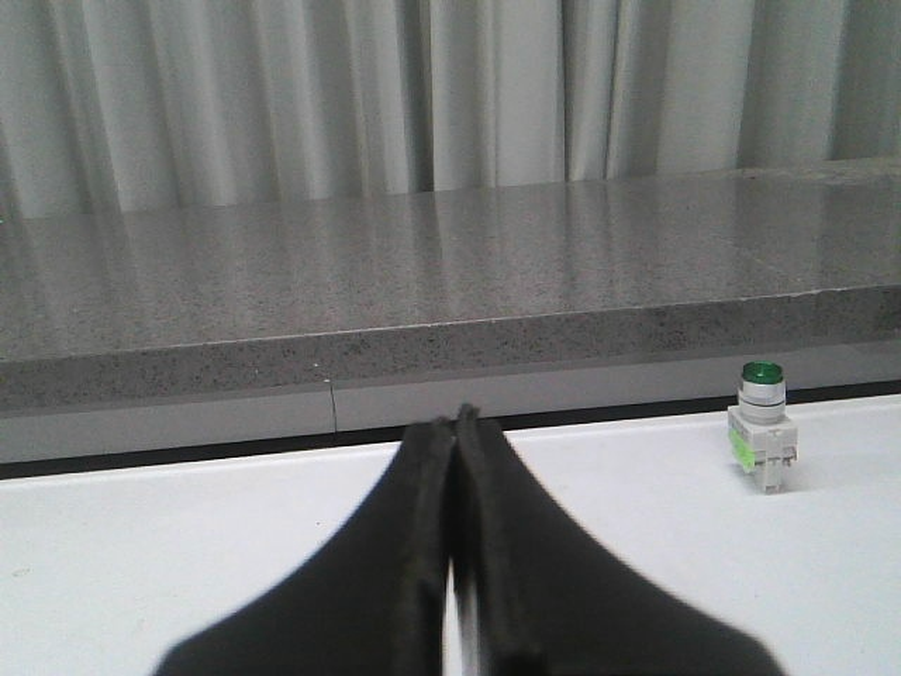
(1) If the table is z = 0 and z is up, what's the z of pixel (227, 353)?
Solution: 8.6cm
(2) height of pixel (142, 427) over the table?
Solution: 2.9cm
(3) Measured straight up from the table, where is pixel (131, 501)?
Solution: 0.0cm
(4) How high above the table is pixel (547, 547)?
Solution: 22.1cm
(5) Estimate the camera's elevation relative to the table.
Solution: 27.3cm
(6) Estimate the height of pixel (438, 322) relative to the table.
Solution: 9.5cm
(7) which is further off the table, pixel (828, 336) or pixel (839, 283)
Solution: pixel (839, 283)
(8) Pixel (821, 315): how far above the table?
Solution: 7.7cm
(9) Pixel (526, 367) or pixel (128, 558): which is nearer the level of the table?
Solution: pixel (128, 558)
